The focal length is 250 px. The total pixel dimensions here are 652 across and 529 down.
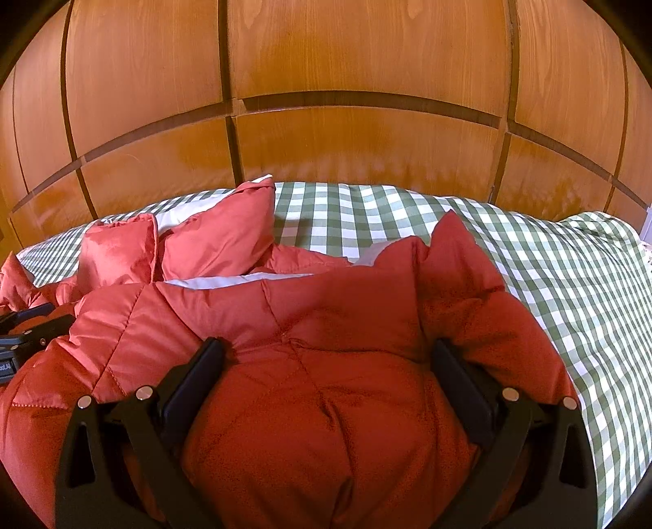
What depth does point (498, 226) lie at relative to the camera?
9.41 inches

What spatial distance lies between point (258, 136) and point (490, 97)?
0.340 metres

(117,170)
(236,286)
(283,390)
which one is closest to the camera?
(283,390)

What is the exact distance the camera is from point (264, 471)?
6.3cm

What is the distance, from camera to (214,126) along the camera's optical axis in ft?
0.972

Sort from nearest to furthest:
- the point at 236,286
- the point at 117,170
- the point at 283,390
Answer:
the point at 283,390
the point at 236,286
the point at 117,170

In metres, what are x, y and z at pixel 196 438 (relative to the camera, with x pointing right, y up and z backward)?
(-0.045, -0.059, -0.068)

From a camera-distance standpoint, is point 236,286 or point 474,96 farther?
point 474,96

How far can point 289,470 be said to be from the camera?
0.065 m

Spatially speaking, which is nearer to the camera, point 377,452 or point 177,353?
point 377,452

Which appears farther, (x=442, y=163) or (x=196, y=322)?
(x=442, y=163)

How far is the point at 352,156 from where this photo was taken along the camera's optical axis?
318 mm

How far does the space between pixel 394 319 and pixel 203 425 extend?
93 mm

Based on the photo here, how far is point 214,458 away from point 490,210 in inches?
13.92

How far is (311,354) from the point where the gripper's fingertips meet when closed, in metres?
0.023

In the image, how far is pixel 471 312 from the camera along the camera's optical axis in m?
0.097

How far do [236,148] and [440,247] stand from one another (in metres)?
0.321

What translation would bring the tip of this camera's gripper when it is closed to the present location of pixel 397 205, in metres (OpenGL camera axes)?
(0.082, 0.111, -0.129)

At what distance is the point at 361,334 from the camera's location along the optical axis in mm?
108

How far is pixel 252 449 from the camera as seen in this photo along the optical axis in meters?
0.069

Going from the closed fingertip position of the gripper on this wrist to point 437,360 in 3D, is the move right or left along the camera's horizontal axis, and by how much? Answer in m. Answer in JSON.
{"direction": "right", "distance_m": 0.048}

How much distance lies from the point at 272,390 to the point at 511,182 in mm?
442

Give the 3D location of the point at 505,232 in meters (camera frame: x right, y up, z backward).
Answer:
(0.215, 0.048, -0.233)

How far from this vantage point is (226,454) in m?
0.065

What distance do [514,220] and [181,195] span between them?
1.670 ft

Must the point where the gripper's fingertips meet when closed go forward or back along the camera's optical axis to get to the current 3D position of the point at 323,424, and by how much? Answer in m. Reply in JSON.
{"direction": "back", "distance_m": 0.050}

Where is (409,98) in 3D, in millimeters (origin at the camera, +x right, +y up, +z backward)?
(115, 230, -254)
